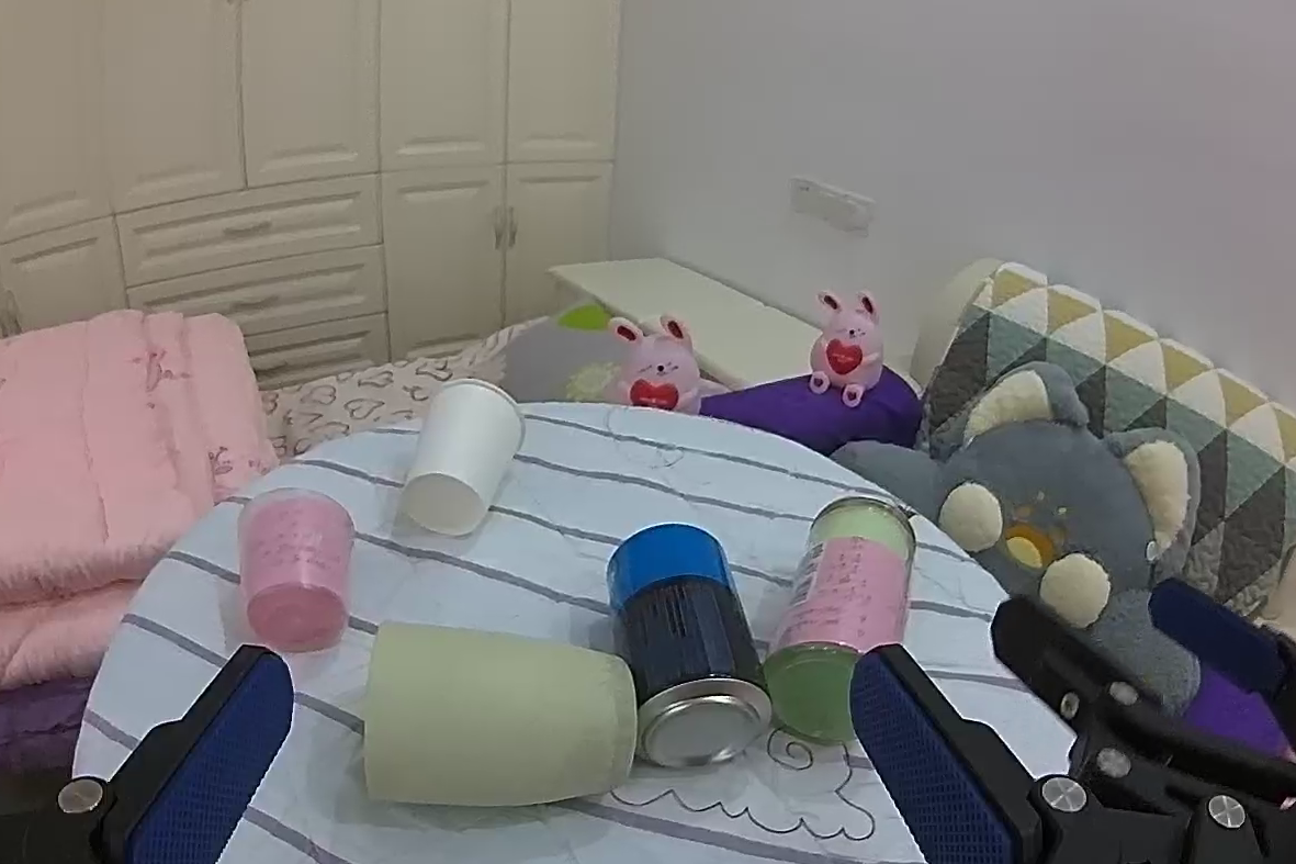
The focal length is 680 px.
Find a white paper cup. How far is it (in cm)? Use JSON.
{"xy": [464, 472], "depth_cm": 40.2}
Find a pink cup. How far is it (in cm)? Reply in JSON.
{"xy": [294, 571], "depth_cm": 31.2}
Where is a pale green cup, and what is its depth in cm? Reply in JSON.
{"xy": [497, 730], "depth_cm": 23.6}
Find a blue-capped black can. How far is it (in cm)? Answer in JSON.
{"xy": [684, 648], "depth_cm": 27.2}
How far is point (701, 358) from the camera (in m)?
1.320
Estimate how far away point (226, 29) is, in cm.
137.1
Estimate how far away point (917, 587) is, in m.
0.385
